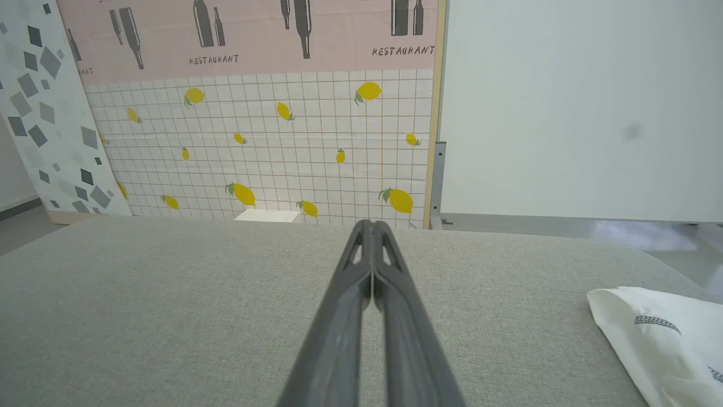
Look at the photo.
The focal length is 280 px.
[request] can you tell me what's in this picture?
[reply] a robot gripper points out over a grey surface with a white piece of fabric on the right, and behind it are a backdrop with lemons and bottles and a plain white panel.
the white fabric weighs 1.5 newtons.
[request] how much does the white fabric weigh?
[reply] 1.5 newtons
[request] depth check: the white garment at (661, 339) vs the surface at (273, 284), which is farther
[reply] surface at (273, 284)
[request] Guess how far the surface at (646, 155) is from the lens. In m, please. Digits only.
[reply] 0.921
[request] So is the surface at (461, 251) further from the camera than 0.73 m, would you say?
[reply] Nope
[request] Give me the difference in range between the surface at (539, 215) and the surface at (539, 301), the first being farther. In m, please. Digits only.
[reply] 0.792
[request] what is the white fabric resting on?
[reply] the white fabric is on the grey surface.
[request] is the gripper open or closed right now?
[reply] the gripper is closed, with its fingertips together.
